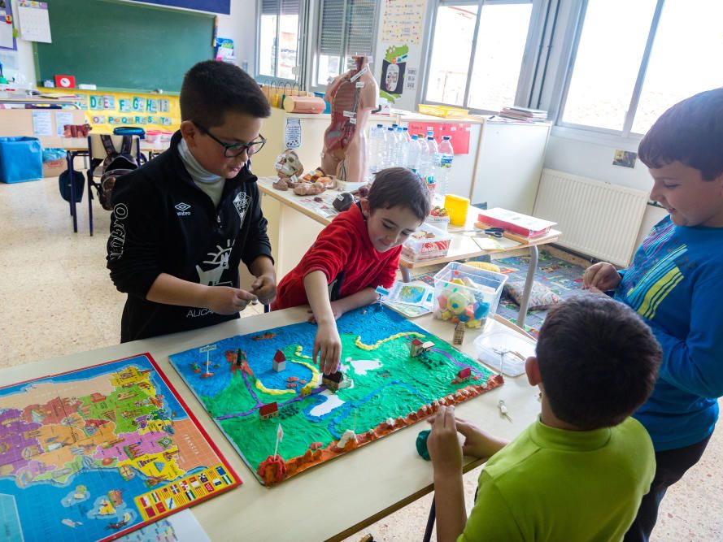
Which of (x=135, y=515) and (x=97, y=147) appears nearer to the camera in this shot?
(x=135, y=515)

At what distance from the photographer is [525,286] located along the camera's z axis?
8.21ft

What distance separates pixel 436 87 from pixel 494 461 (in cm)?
507

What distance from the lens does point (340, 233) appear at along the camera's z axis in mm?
1393

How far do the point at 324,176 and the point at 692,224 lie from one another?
1903mm

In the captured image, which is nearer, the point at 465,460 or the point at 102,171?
the point at 465,460

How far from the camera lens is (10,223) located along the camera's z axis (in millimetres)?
3963

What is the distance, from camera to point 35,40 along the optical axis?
5.82m

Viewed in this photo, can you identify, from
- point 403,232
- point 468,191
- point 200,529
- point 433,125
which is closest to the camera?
point 200,529

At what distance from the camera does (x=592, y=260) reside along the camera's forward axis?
4350mm

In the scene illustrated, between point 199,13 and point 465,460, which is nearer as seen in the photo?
point 465,460

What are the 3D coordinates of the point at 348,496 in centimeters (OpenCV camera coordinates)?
(-2, 37, 82)

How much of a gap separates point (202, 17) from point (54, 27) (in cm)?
185

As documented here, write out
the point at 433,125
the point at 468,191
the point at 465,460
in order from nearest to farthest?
the point at 465,460 → the point at 433,125 → the point at 468,191

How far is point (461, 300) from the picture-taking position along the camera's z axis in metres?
1.42

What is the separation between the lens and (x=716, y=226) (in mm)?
970

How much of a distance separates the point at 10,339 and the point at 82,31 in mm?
5099

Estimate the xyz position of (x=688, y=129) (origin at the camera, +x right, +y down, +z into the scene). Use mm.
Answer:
(597, -259, 913)

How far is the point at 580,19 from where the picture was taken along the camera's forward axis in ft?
13.4

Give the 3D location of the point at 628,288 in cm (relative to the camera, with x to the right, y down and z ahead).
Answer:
(63, 4, 118)

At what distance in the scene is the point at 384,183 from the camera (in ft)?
4.49

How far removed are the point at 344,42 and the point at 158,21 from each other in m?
2.51

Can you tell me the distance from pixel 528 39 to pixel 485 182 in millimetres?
1433
